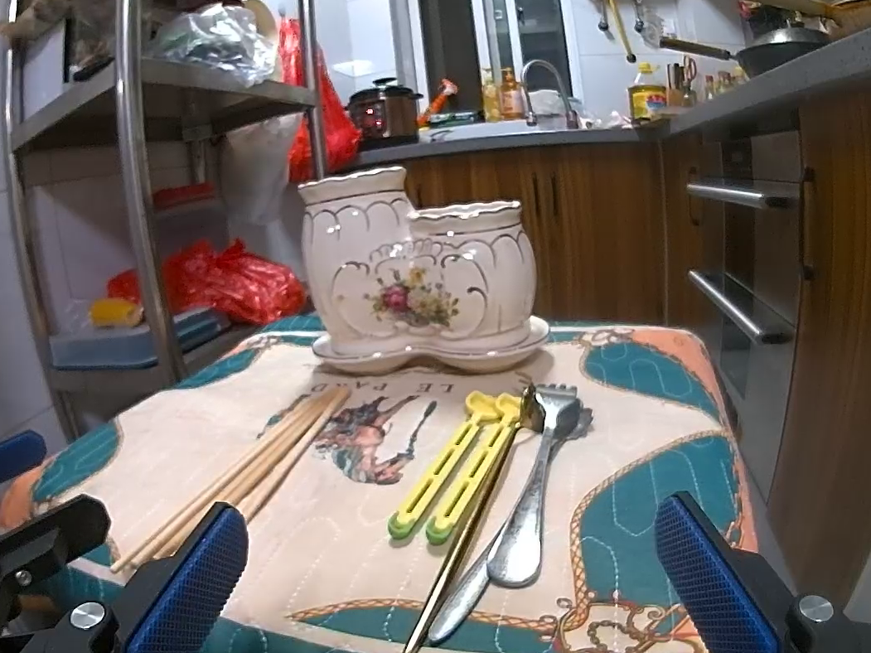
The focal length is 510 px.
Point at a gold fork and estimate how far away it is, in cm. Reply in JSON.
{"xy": [464, 541], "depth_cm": 19.7}
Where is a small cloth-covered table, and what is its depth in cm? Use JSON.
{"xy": [643, 477], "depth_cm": 22.3}
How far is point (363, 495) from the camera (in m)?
0.238
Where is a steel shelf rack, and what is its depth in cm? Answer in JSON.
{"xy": [120, 145], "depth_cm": 50.8}
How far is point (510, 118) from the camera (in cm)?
209.3
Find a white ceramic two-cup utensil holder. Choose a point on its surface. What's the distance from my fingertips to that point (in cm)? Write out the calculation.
Where the fingertips would meet: pixel (457, 503), depth ≈ 12.9 cm
White ceramic two-cup utensil holder: pixel (418, 278), depth ≈ 34.6 cm
Forward = object depth - fingertip depth = 34.6 - 12.9 = 21.7 cm
Right of the fingertips ≈ -2.5 cm
Down from the fingertips ≈ -9.4 cm
Total distance = √(forward² + right² + down²) = √(21.7² + (-2.5)² + (-9.4)²) = 23.8 cm
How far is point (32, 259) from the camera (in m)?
0.652
